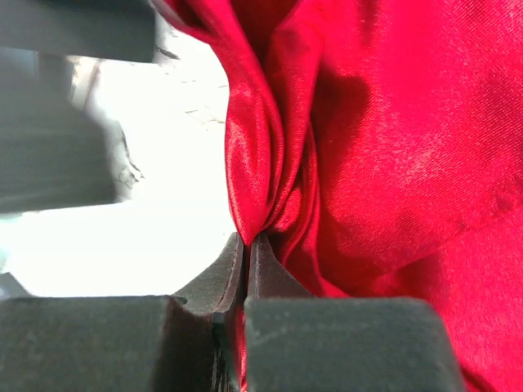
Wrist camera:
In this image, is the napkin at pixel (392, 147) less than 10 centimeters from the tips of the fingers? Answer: Yes
